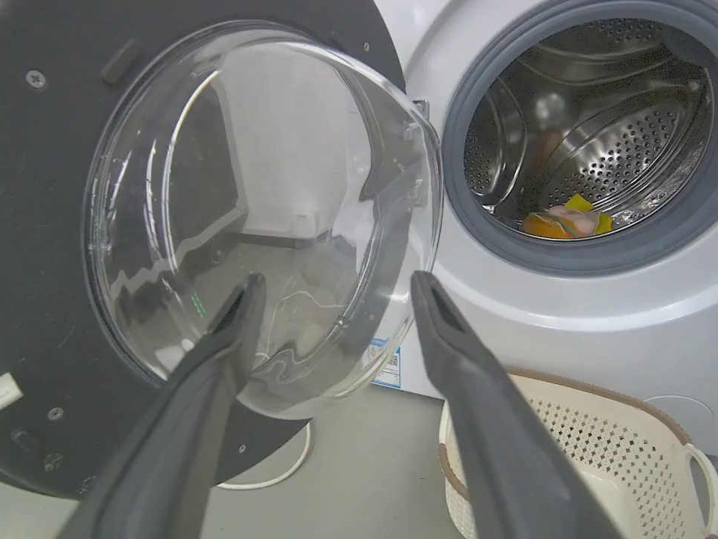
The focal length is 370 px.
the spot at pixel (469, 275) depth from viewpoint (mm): 564
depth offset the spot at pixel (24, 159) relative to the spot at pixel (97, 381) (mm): -50
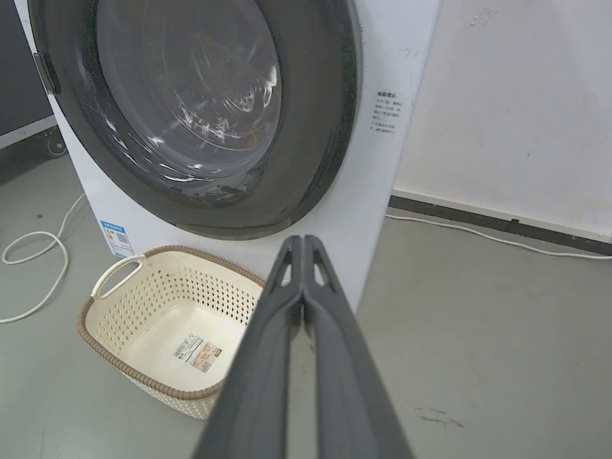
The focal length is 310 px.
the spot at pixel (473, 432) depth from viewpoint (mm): 536
